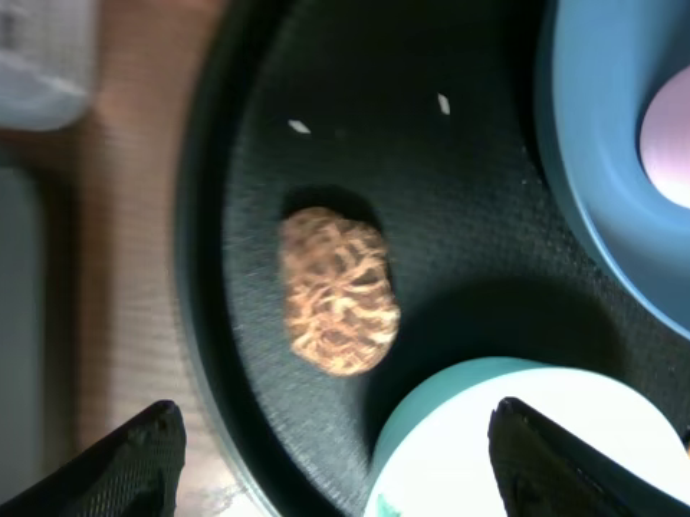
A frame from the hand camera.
How far would my fingertips travel in a straight line to get to the round black tray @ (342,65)?
approx. 13.3 centimeters
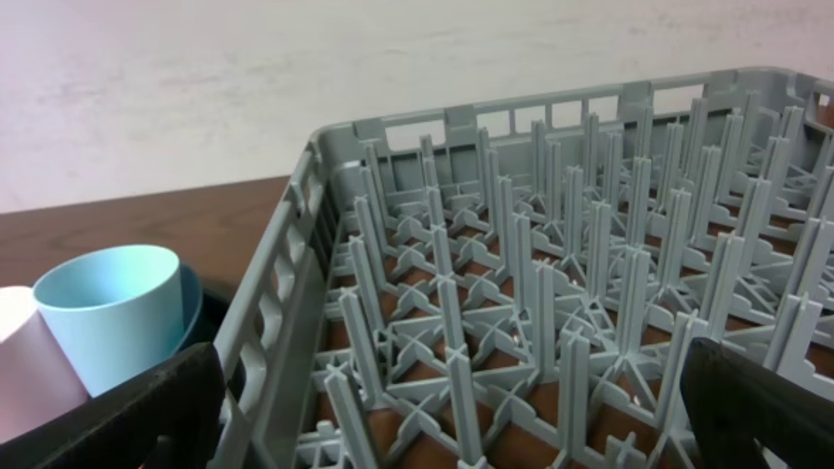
How far would my fingertips travel in a straight line to get to the light blue cup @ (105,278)?
approx. 31.3 centimeters
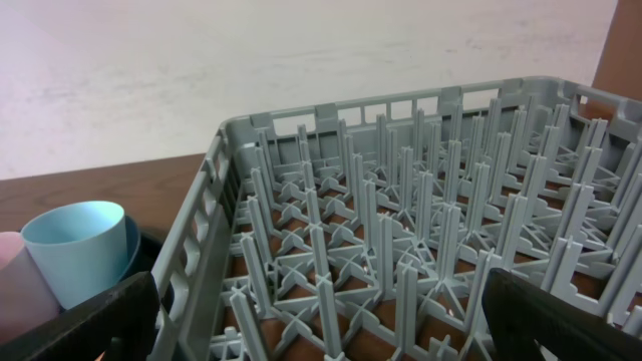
How far would my fingertips travel in a straight line to get to the large grey plastic dishwasher rack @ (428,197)?
approx. 24.9 centimeters
